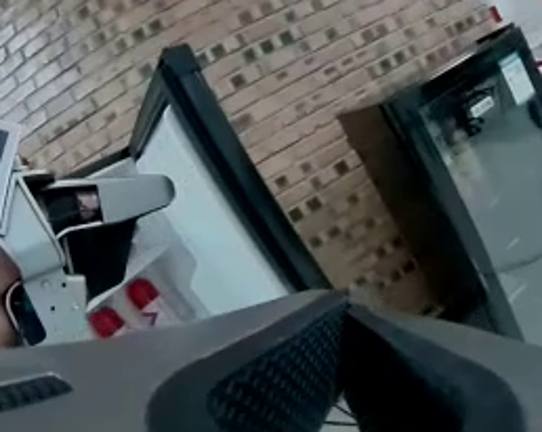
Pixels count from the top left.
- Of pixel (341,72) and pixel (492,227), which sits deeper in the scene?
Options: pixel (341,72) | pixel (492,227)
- pixel (341,72)
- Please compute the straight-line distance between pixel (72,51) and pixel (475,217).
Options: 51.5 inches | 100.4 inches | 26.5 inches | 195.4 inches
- 51.5 inches
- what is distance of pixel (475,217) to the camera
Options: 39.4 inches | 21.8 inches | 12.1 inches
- 21.8 inches
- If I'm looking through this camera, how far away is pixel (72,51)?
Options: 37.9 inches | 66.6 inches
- 37.9 inches
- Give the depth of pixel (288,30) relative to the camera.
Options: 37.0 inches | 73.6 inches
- 37.0 inches
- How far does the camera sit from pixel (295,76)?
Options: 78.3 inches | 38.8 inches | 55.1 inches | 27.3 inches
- 38.8 inches
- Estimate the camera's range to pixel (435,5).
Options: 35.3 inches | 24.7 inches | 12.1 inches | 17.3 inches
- 35.3 inches
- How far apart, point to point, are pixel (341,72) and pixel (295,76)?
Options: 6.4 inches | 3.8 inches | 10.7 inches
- 6.4 inches
